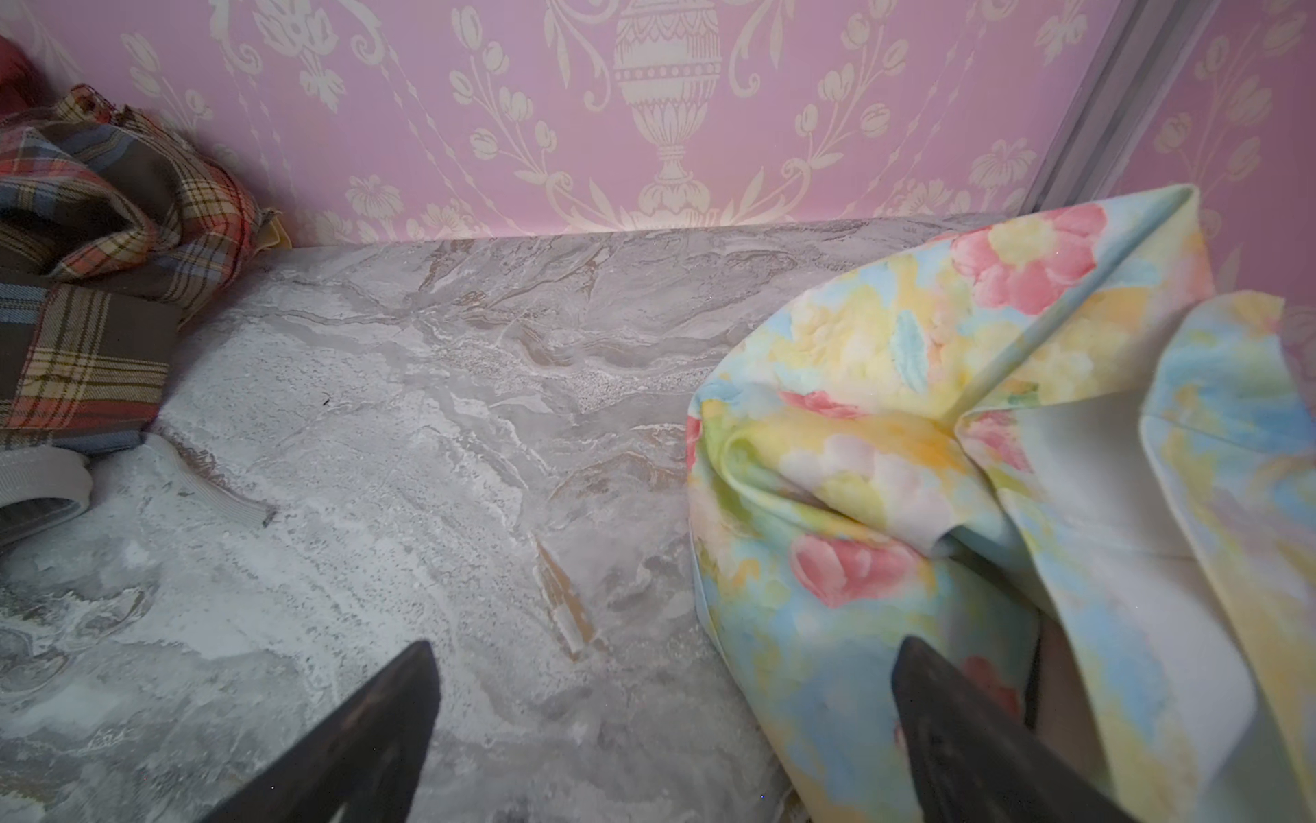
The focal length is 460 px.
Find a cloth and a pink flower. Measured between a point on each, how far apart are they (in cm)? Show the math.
Cloth: pixel (975, 458), depth ≈ 14.9 cm
Pink flower: pixel (1021, 258), depth ≈ 16.9 cm
Offset in the image plane ≈ 7.3 cm
Depth offset = 16.9 − 14.9 = 2.0 cm
Total distance = √(offset in the image plane² + depth offset²) = √(7.3² + 2.0²) = 7.6 cm
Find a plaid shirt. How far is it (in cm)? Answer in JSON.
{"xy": [130, 224], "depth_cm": 29.2}
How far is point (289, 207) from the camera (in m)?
0.43
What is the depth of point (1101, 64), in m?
0.33
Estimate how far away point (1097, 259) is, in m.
0.16
